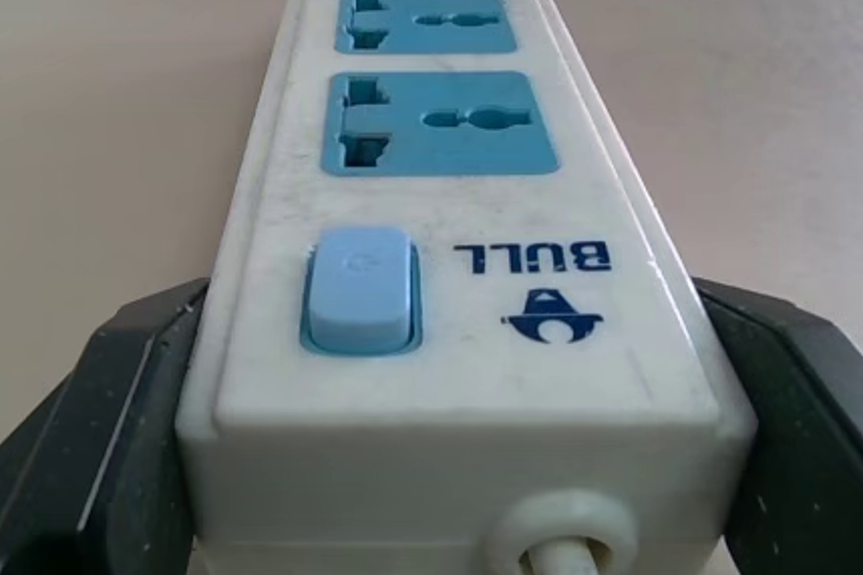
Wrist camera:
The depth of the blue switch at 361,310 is 3 in.
